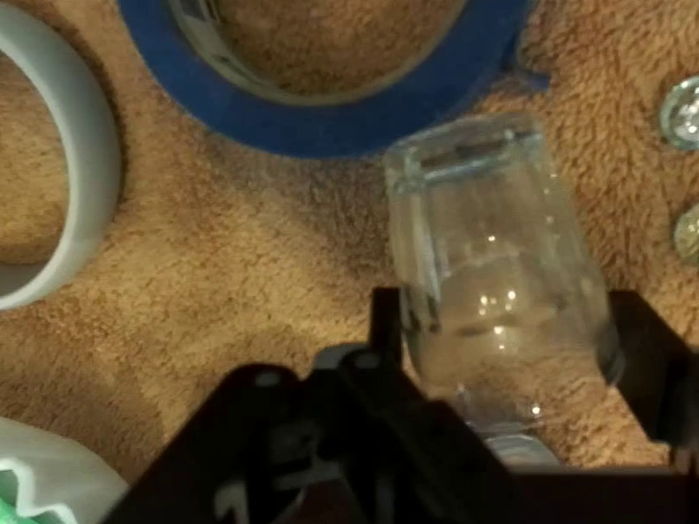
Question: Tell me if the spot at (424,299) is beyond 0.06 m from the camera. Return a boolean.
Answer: true

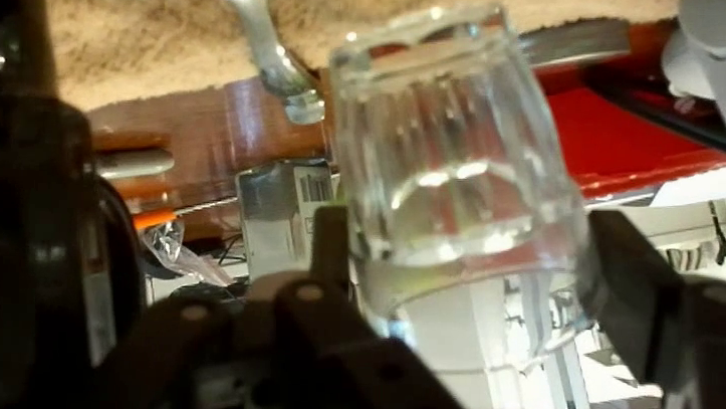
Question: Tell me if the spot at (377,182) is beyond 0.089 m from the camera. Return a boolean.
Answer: true

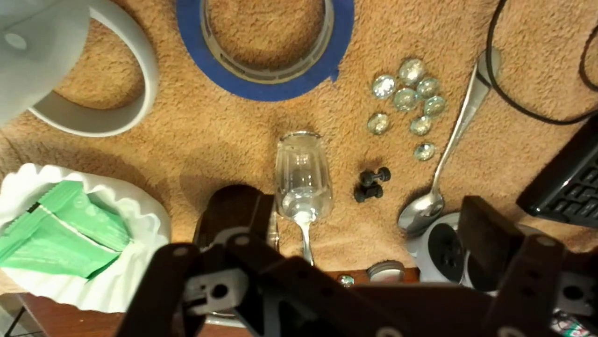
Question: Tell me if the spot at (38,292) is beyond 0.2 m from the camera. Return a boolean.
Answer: true

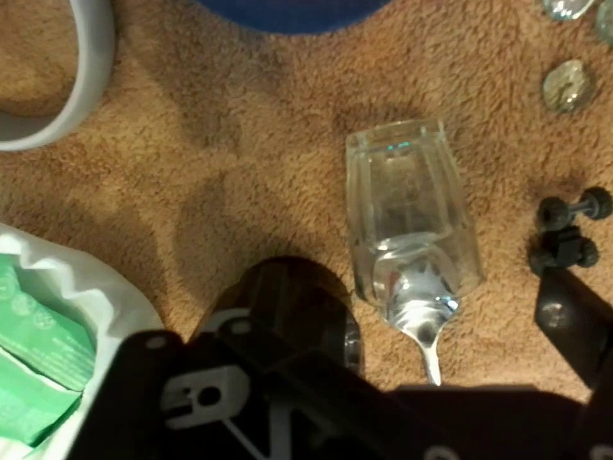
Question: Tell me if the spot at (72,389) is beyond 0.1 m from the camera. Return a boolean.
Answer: true

